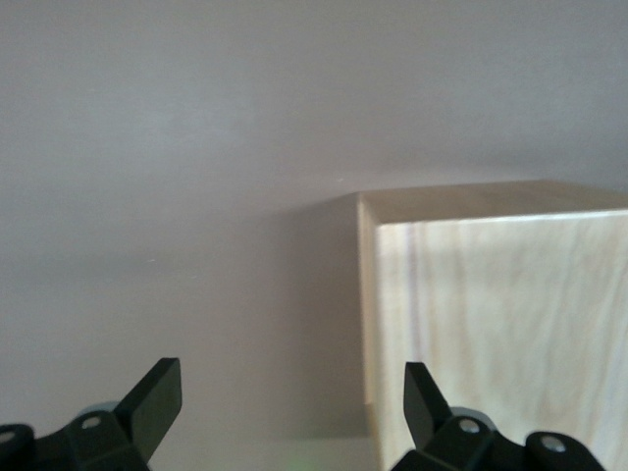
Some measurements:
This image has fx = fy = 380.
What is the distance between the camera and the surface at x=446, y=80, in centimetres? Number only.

49.3

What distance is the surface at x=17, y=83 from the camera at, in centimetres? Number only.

50.5

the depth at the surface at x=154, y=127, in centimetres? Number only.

51.5

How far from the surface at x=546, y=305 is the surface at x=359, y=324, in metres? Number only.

0.286

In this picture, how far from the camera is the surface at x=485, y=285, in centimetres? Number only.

33.7

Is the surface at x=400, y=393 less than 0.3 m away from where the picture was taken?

no

